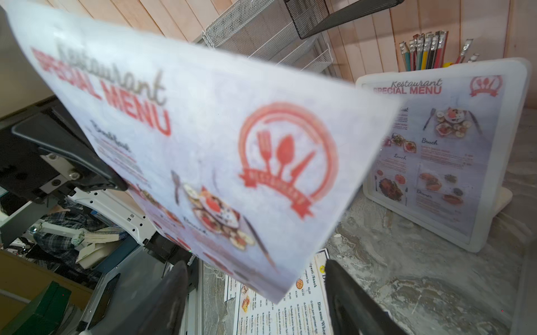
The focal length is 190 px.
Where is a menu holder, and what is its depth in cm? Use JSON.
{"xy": [435, 177], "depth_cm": 25.9}
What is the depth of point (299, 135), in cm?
4.3
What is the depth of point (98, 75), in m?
0.062
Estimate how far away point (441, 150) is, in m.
0.239
